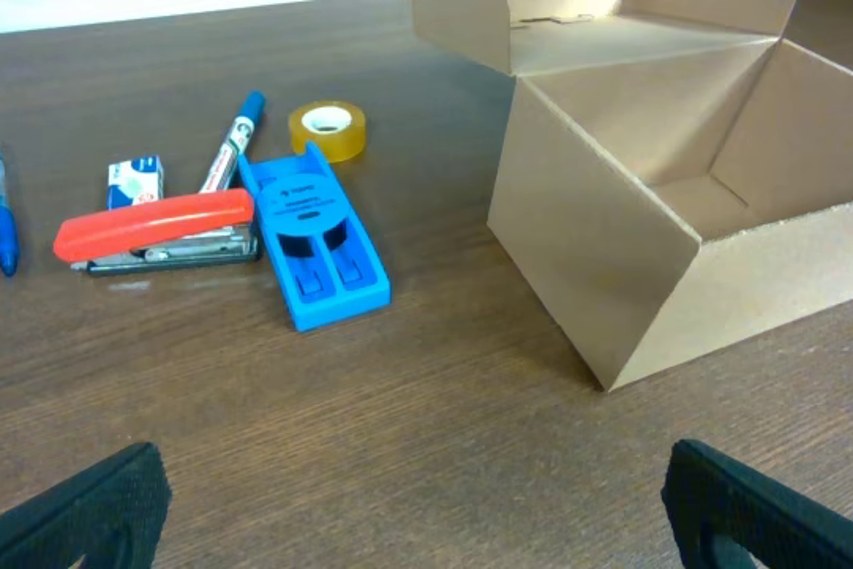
Q: From the camera's view, which side of the stapler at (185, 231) should you push, right or left, to slide it away from the yellow tape roll?
A: Right.
Q: If this picture were projected onto a translucent screen, which side would the stapler be on for someone watching from behind it: left or right?
A: Right.
